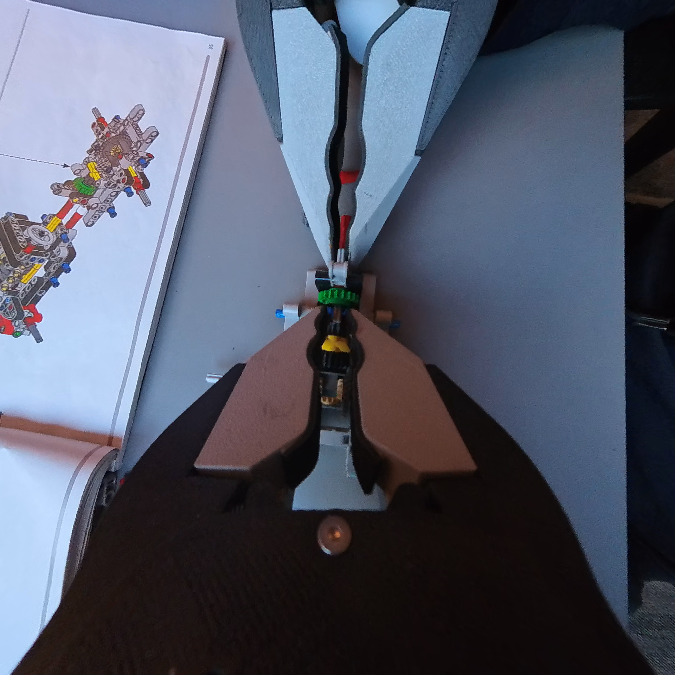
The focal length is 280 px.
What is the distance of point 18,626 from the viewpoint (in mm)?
136

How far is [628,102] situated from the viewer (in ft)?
0.740

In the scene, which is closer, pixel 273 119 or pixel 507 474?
pixel 507 474

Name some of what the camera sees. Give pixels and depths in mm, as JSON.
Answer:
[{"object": "grey table", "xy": [493, 255], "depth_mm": 178}, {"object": "green gear", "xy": [338, 295], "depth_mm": 133}, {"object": "open instruction booklet", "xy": [91, 182], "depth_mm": 171}]

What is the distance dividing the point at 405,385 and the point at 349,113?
0.615 ft

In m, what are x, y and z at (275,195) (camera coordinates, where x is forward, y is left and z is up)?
(0.178, 0.039, 0.089)

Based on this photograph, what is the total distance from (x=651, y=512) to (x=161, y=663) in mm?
344

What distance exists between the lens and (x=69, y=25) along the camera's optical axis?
0.182m

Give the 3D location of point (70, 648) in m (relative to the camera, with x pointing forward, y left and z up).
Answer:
(0.039, 0.037, -0.043)

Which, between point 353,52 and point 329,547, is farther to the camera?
point 353,52

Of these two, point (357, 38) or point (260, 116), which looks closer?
point (357, 38)

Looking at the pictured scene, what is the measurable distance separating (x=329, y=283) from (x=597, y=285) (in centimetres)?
17.1

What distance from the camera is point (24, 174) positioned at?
0.170 metres

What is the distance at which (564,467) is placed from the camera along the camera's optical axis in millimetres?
166

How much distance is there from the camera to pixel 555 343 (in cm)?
17.3

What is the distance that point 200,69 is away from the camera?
0.595 ft

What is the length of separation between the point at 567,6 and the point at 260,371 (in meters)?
0.289

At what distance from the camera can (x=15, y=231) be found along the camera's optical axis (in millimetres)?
166
